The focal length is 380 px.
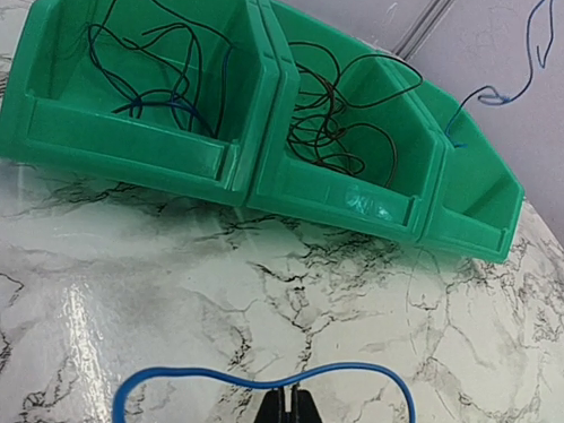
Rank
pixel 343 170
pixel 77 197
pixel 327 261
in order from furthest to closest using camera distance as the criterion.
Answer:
pixel 343 170, pixel 327 261, pixel 77 197

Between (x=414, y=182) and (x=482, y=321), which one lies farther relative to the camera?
(x=482, y=321)

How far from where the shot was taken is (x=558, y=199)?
0.56 m

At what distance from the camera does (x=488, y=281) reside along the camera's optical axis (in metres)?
0.31

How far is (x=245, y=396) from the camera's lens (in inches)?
5.84

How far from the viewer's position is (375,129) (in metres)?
0.28

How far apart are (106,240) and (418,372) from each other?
0.605 ft

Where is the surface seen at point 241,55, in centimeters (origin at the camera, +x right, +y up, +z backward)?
(-2.3, 8.9, -20.6)

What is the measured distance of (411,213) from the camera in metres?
0.23

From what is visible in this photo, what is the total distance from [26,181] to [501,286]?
0.38m

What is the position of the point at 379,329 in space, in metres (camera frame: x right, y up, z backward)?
(0.056, -0.069, -0.210)

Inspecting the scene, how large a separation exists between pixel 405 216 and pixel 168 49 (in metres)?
0.22

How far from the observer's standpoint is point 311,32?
287 millimetres

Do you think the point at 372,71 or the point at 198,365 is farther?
the point at 372,71

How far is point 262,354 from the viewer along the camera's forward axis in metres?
0.17

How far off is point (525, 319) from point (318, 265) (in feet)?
0.78

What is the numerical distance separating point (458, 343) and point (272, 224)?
15.4 cm

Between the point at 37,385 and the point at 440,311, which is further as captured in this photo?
the point at 440,311

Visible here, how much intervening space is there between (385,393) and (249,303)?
8.7cm

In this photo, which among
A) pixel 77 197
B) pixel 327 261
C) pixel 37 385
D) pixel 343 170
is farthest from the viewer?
pixel 343 170

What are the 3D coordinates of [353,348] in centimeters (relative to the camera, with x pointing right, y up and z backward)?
(3.8, -7.3, -19.2)

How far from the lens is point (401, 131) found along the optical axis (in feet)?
0.83

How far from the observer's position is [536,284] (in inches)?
14.47
